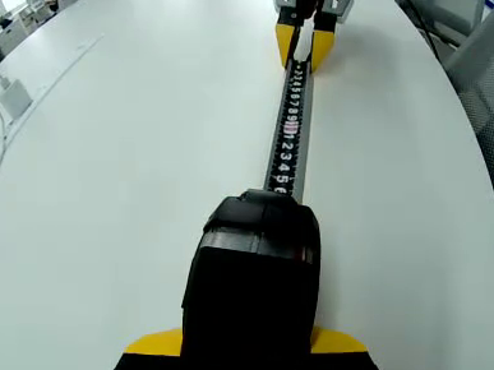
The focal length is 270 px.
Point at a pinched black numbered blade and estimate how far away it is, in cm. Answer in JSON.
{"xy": [291, 140], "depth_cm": 21.0}
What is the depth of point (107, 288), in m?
0.17
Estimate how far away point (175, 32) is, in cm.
35.0
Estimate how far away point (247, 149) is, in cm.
21.7
